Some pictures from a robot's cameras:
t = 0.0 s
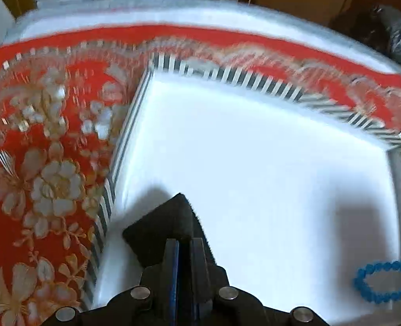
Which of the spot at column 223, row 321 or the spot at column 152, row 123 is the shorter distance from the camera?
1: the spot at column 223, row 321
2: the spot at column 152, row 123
1: the spot at column 223, row 321
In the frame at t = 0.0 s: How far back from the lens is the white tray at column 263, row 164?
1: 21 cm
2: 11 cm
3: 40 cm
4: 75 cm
1: 21 cm
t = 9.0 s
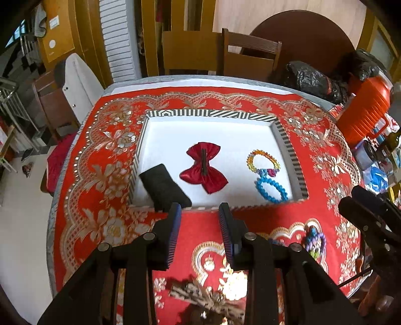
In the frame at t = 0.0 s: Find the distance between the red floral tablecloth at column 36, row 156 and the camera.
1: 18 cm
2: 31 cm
1: 18 cm
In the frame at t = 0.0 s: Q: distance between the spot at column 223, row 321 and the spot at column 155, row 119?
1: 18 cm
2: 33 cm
1: 18 cm
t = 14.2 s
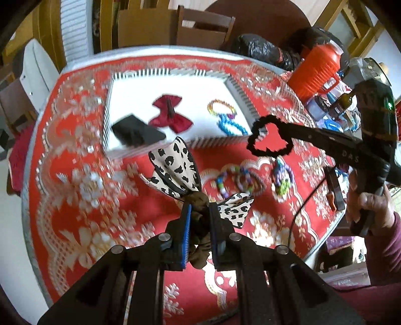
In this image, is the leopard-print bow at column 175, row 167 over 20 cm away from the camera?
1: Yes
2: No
2: No
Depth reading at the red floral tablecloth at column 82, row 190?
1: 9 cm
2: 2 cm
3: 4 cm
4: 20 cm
4: 20 cm
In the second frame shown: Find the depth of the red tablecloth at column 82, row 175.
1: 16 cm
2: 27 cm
2: 27 cm
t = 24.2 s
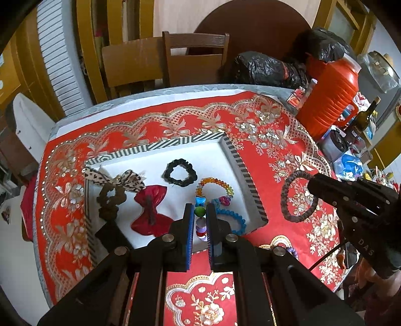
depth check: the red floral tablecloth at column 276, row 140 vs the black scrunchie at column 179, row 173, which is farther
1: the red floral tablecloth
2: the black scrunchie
1: the red floral tablecloth
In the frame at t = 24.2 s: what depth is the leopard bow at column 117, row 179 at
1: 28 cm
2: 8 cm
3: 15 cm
1: 28 cm
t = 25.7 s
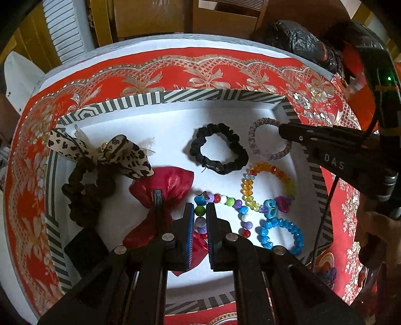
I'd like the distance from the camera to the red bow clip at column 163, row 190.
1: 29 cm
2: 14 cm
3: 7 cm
2: 14 cm
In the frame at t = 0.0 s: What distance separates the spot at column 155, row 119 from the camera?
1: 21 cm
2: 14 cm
1: 21 cm
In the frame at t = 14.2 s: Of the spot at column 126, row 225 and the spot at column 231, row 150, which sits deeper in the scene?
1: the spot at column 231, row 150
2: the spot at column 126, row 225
1: the spot at column 231, row 150
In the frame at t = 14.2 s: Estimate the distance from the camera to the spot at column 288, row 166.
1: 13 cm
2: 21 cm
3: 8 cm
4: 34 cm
4: 34 cm
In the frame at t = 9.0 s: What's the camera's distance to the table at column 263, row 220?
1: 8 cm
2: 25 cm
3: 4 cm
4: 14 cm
2: 25 cm
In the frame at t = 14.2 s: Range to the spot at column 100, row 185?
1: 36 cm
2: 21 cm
2: 21 cm
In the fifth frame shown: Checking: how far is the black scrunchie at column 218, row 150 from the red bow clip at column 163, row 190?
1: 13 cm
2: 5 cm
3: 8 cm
3: 8 cm
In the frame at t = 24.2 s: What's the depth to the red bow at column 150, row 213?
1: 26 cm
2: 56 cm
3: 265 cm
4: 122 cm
1: 26 cm
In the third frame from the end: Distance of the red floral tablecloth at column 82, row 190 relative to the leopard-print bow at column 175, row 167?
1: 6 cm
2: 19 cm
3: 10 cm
2: 19 cm
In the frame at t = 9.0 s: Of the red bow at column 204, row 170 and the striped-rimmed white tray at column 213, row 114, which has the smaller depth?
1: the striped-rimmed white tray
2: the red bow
2: the red bow
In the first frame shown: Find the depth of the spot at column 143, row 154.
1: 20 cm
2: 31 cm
1: 20 cm
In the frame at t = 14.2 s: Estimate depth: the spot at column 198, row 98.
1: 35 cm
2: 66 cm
1: 35 cm
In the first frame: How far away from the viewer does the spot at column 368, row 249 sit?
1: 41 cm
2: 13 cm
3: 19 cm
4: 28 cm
3: 19 cm
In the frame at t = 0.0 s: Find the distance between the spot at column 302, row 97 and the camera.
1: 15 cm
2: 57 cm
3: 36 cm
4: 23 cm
4: 23 cm
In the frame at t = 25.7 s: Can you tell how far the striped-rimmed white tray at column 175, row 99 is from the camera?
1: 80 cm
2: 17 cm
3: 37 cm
2: 17 cm
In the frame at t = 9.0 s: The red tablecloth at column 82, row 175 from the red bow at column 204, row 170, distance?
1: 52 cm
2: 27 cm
2: 27 cm
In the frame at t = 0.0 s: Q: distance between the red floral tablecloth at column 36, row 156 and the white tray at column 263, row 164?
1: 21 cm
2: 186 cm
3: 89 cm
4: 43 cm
1: 21 cm
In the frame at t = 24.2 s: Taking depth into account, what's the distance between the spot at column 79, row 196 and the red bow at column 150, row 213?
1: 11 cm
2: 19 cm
2: 19 cm
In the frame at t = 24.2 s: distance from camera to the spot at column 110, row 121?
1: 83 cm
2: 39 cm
2: 39 cm
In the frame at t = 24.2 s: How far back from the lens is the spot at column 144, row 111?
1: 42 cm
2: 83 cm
1: 42 cm
